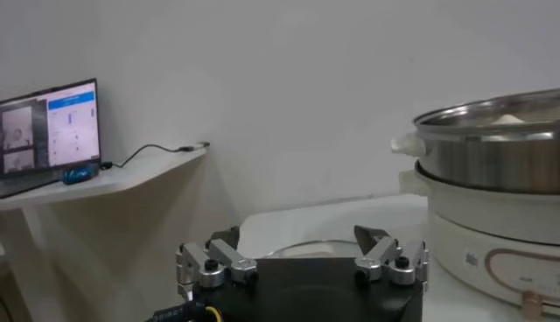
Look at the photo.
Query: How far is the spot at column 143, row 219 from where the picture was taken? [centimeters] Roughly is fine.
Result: 89cm
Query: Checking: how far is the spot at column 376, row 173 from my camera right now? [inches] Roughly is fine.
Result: 29in
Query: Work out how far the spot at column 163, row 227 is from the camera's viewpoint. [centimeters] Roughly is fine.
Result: 89cm
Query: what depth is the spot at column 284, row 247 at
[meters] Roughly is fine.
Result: 0.59m
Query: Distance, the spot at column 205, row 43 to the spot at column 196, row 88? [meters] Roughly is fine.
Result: 0.12m
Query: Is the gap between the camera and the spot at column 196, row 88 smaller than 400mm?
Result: nope
